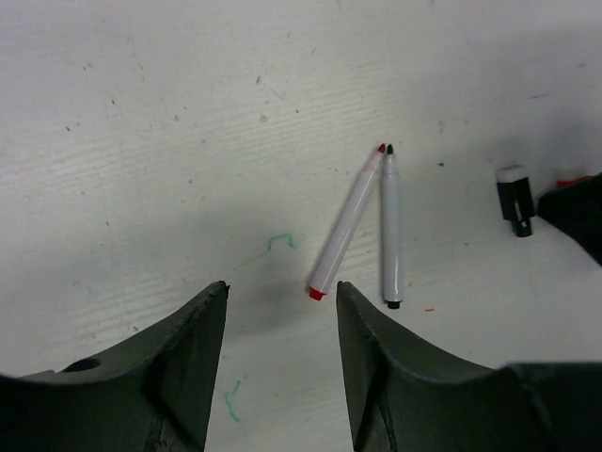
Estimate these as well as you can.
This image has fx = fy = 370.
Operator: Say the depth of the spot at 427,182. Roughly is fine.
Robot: 20 cm, roughly.
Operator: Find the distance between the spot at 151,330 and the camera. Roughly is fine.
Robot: It's roughly 9 cm from the lens.
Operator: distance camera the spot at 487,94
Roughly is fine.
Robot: It's about 20 cm away.
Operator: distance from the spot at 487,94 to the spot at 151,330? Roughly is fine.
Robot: 20 cm or so.
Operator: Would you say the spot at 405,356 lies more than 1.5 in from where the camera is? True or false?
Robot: true
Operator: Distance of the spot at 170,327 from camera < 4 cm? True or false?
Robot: false
